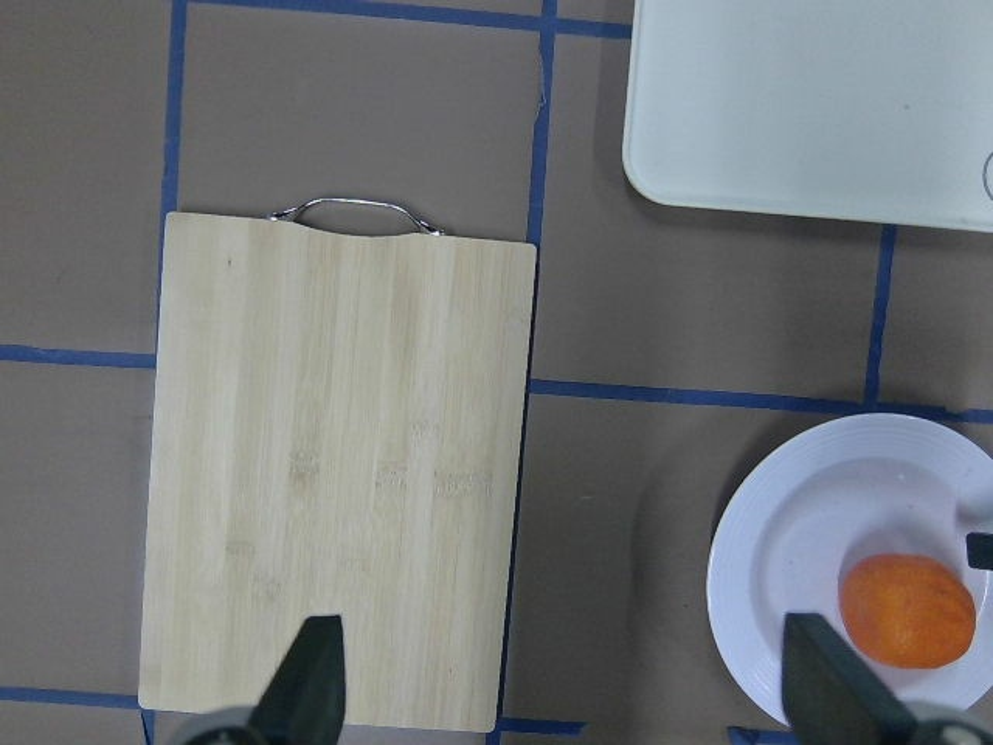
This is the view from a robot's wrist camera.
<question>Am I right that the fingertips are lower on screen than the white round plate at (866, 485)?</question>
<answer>Yes.</answer>
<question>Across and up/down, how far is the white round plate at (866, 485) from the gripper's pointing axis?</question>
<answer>Right: 0.235 metres, down: 0.052 metres.</answer>
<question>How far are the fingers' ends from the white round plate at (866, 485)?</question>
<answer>Roughly 0.402 metres.</answer>
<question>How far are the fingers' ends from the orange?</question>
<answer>Roughly 0.374 metres.</answer>
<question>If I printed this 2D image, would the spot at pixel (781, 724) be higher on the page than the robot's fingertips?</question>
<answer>No.</answer>
